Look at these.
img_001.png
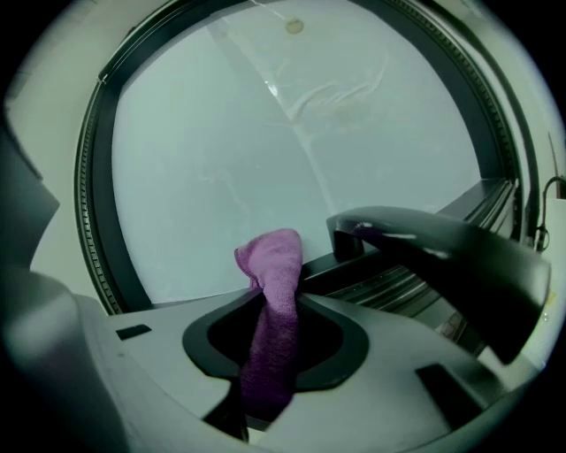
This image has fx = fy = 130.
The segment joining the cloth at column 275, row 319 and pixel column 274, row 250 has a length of 5 cm.
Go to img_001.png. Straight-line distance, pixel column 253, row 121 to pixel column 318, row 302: 19 cm.
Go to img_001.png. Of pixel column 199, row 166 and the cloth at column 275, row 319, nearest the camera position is the cloth at column 275, row 319.
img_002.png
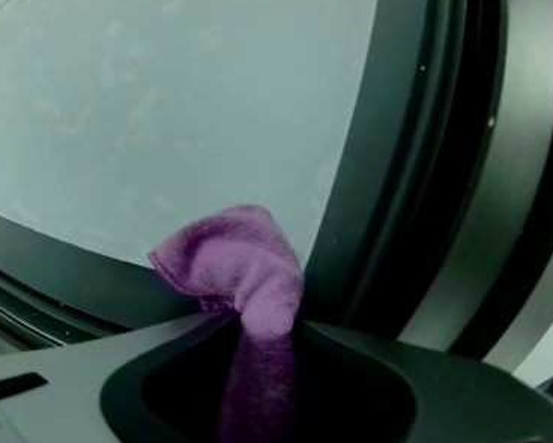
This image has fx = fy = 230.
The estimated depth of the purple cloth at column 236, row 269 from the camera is 11 cm.
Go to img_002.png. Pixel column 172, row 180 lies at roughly 12 cm from the camera.
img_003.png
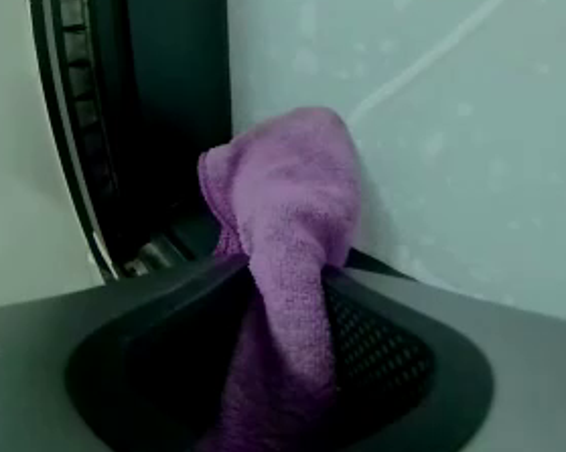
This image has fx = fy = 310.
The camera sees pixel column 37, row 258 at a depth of 23 cm.
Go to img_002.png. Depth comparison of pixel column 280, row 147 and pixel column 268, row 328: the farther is pixel column 280, row 147.
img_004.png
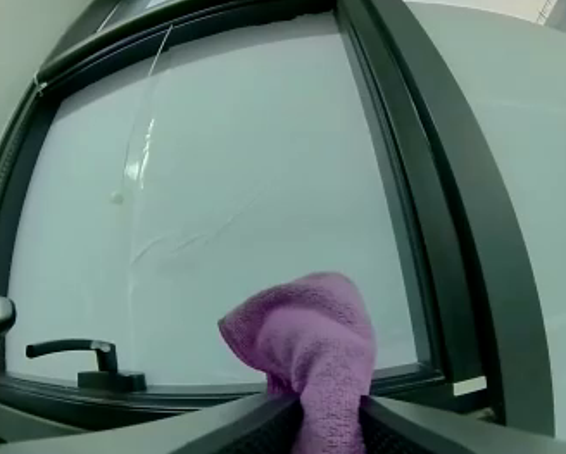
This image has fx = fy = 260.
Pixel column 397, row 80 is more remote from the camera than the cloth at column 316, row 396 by 21 cm.
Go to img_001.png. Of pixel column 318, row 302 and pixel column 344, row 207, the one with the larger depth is pixel column 344, row 207.
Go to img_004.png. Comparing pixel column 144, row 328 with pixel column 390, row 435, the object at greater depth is pixel column 144, row 328.
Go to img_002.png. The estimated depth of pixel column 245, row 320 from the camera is 10 cm.
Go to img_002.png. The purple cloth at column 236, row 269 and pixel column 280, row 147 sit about 7 cm from each other.
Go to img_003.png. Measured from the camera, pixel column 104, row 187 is 15 cm away.
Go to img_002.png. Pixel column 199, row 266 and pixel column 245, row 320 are 3 cm apart.
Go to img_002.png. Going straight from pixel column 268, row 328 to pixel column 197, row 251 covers 5 cm.
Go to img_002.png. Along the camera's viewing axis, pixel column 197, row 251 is 11 cm out.
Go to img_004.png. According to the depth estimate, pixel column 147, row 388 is 29 cm from the camera.
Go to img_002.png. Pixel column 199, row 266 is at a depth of 11 cm.
